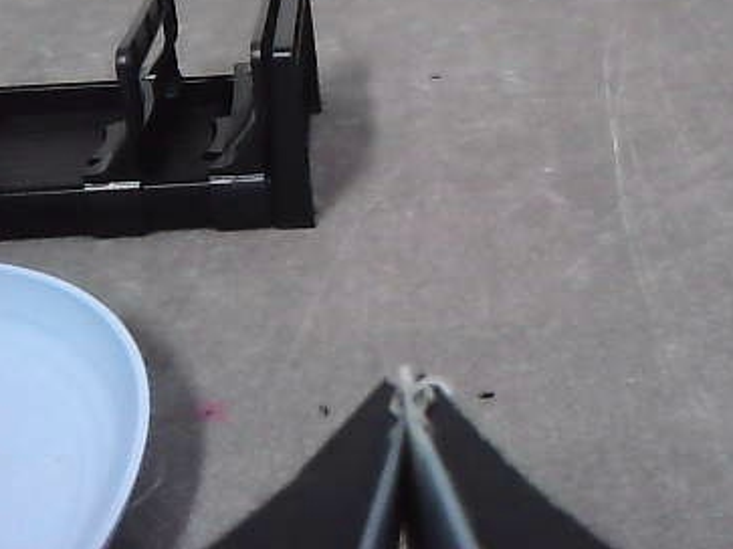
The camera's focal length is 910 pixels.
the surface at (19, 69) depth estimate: 52.3 centimetres
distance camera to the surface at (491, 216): 37.5 centimetres
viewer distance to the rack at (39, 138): 43.8 centimetres
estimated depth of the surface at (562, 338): 31.2 centimetres
